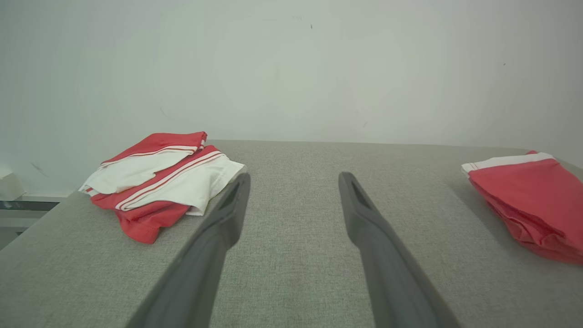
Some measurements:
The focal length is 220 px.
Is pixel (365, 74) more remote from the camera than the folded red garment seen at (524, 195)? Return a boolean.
True

